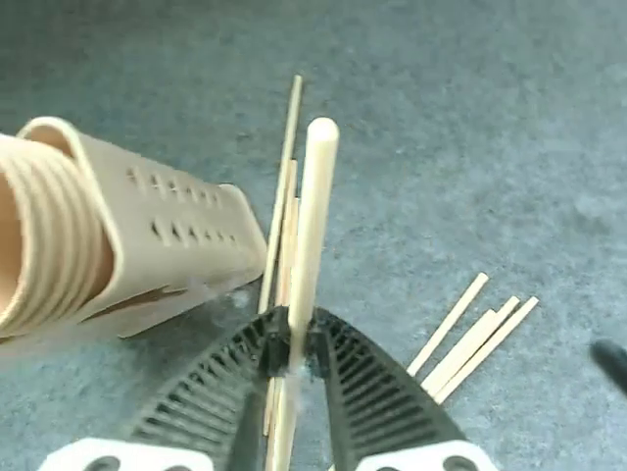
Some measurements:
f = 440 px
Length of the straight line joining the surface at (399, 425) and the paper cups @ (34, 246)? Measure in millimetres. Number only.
122

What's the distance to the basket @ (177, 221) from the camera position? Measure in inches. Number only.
8

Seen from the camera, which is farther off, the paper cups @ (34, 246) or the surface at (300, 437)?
surface at (300, 437)

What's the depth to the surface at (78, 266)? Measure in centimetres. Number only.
15

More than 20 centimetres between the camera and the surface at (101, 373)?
yes

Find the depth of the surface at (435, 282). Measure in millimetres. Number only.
283

